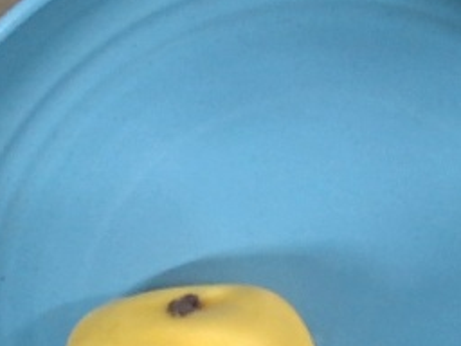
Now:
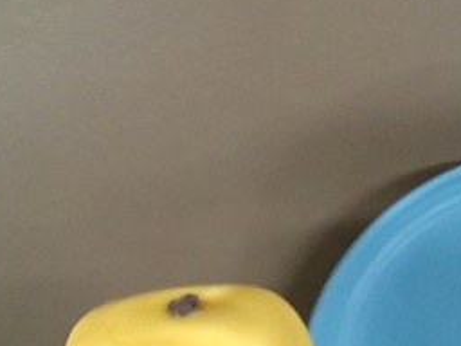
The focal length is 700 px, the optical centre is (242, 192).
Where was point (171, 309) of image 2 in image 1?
moved
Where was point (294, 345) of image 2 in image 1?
moved
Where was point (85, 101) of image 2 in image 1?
out of view
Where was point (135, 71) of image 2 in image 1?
out of view
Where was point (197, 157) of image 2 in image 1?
out of view
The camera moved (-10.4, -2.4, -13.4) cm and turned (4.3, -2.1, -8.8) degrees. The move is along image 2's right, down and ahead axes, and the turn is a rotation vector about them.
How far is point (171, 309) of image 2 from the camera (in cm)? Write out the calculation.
Same point in image 1: it moved, so can't triangulate
Estimated depth ≈ 13.5 cm
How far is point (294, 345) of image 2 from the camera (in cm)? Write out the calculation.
Same point in image 1: it moved, so can't triangulate
Estimated depth ≈ 13.2 cm
